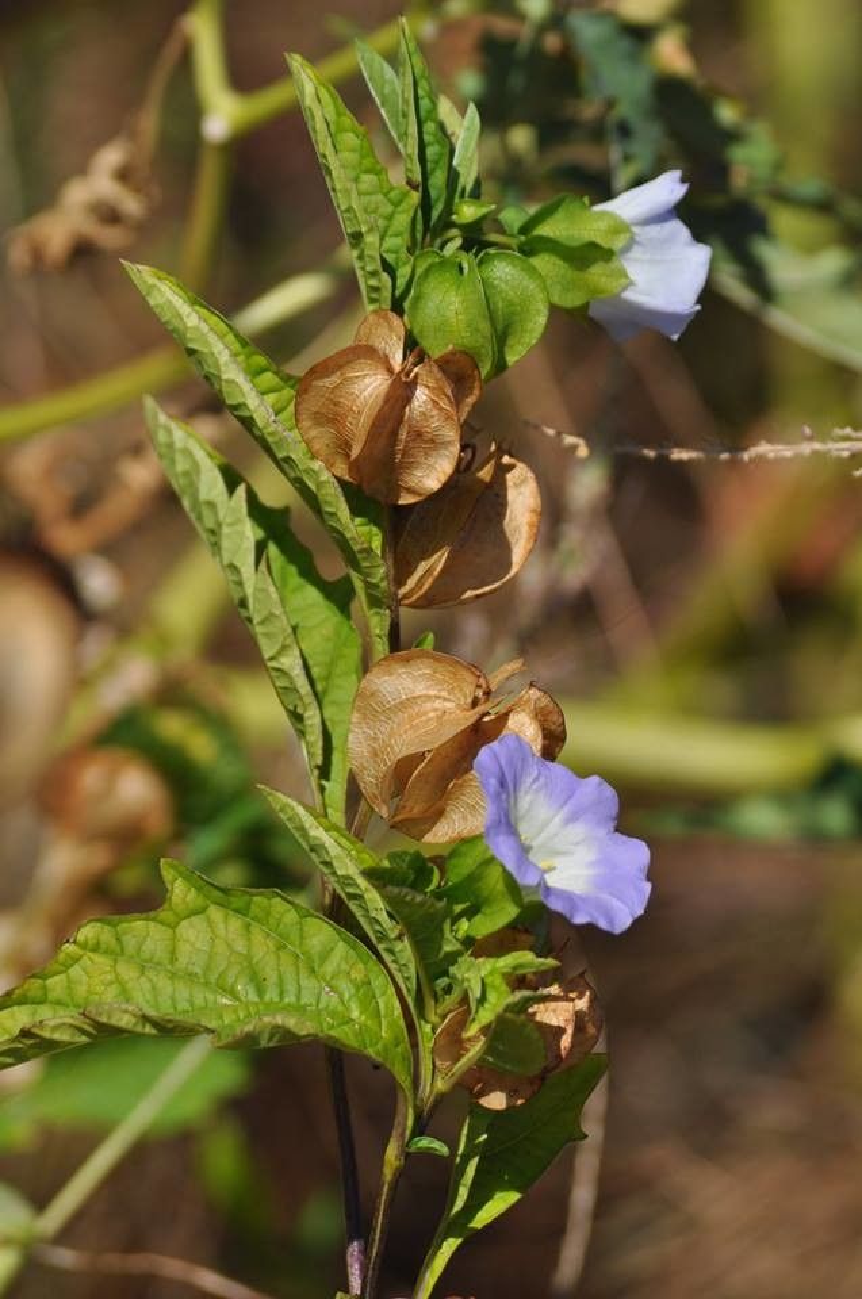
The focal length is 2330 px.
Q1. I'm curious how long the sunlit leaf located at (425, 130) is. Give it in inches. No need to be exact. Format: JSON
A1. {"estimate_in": 1}

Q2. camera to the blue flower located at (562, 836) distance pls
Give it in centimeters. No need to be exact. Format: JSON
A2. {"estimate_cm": 32}

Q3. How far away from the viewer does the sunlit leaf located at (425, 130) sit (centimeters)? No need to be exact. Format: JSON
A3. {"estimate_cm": 32}

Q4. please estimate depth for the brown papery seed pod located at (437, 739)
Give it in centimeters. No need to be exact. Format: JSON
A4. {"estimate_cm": 31}

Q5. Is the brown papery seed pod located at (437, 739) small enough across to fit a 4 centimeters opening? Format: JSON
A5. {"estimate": true}

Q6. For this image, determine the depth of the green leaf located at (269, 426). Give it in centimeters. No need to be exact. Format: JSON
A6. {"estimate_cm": 32}

